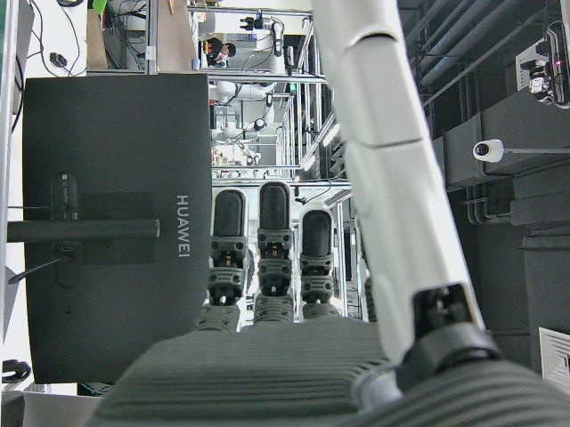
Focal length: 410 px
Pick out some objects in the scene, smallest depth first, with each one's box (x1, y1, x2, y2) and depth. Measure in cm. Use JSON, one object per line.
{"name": "black Huawei monitor", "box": [23, 75, 211, 383], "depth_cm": 70.9}
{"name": "small black plastic object", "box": [50, 52, 68, 68], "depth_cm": 103.4}

